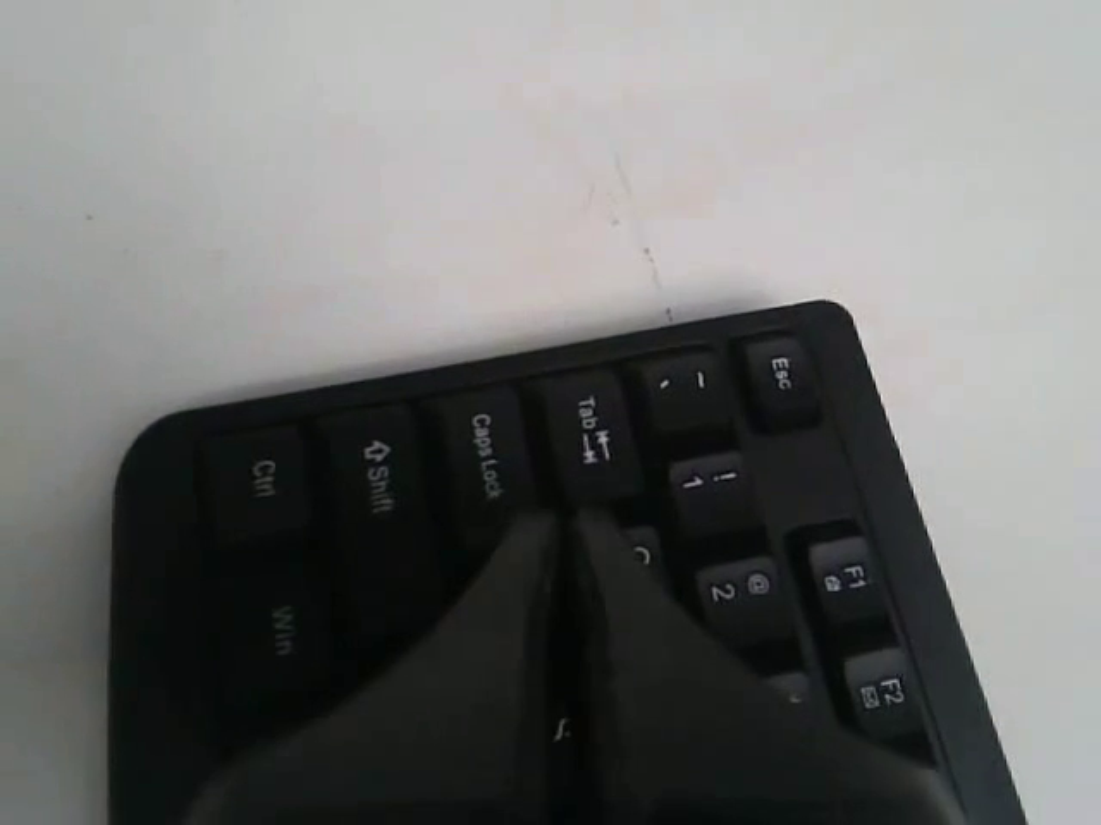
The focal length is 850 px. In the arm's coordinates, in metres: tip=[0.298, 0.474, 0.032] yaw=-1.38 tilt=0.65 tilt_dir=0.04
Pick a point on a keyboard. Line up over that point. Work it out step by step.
Keyboard: at (300, 531)
Going straight down, the gripper lands at: (525, 619)
Error right in the picture ~ -0.040 m
Error up in the picture ~ 0.013 m
Picture right, in the arm's axes = (cos(yaw), sin(yaw)) = (cos(-1.38), sin(-1.38)) = (0.190, -0.982)
Picture up, in the arm's axes = (-sin(yaw), cos(yaw)) = (0.982, 0.190)
Move = error right * picture right + error up * picture up = -0.040 * (0.190, -0.982) + 0.013 * (0.982, 0.190) = (0.005, 0.042) m
Goal = tip + move = (0.298, 0.474) + (0.005, 0.042) = (0.303, 0.516) m
Distance to move = sqrt(0.005**2 + 0.042**2) = 0.042 m
Lined up already (within 0.02 m)? 0.042 >= 0.02, so no
